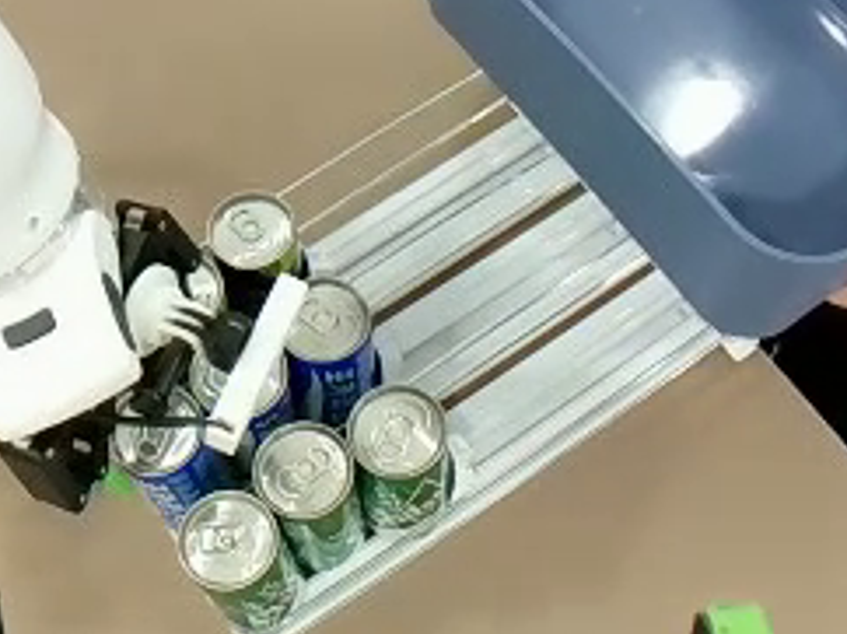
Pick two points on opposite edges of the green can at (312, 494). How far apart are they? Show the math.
True span ≈ 4.5 cm
Endpoints: (276, 517), (351, 471)
Apparent span = sqrt((351 - 276)^2 + (517 - 471)^2) = 88 px
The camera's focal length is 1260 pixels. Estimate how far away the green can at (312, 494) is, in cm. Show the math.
Distance from the camera = focal length * true span / apparent span = 1260 * 4.5 / 88 = 64.4 cm
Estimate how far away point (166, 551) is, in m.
0.773
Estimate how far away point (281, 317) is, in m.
0.527
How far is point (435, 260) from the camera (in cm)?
83.6
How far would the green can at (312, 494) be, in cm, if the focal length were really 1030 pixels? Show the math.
Distance from the camera = focal length * true span / apparent span = 1030 * 4.5 / 88 = 52.7 cm
